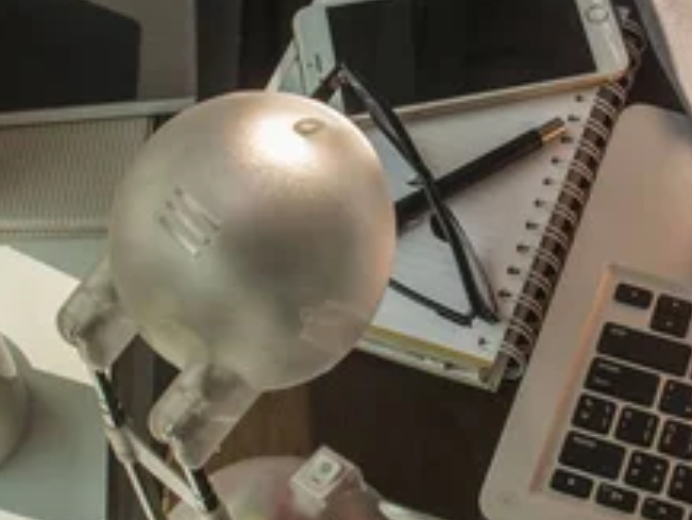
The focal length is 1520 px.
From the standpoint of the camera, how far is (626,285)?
3.00 ft

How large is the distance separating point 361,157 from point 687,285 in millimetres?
421

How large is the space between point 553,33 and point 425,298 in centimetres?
21

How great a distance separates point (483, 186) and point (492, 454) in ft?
0.54

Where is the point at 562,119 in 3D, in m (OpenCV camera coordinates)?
(0.14, -0.09, 0.96)

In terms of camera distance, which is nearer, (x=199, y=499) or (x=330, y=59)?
(x=199, y=499)

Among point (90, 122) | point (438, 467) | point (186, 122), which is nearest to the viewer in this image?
point (186, 122)

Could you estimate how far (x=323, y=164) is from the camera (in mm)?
537

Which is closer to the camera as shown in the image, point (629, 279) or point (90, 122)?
point (629, 279)

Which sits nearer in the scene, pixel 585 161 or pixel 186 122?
pixel 186 122

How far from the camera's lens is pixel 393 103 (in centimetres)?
96

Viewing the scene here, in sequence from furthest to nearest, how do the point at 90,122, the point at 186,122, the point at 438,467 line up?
the point at 90,122 > the point at 438,467 > the point at 186,122

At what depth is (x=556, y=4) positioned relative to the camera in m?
0.99

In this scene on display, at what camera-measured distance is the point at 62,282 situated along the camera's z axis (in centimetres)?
111

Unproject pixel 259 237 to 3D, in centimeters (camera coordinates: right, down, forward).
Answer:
(-3, -1, 53)

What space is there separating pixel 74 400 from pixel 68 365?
0.03 m

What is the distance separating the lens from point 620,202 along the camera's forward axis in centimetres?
95

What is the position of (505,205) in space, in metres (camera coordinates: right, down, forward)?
(0.10, -0.03, 0.93)

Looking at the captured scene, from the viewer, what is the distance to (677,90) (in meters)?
0.99

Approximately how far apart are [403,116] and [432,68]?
4cm

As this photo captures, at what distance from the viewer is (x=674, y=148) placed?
97cm

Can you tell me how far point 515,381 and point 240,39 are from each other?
100 centimetres

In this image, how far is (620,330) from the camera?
90cm
